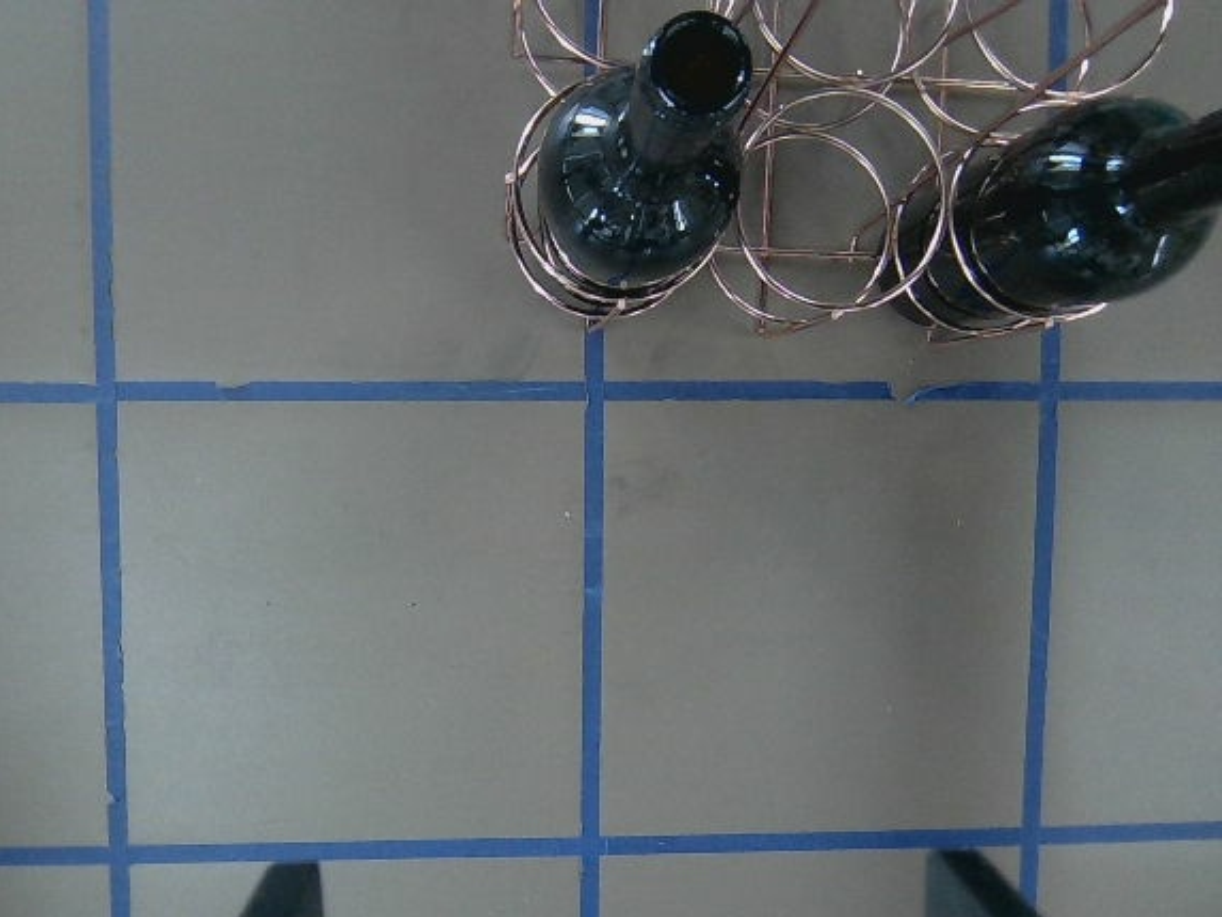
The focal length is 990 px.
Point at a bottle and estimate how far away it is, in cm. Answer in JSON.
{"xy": [640, 154], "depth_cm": 29.2}
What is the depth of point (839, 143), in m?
0.449
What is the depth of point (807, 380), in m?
0.505
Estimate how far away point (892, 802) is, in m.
0.524
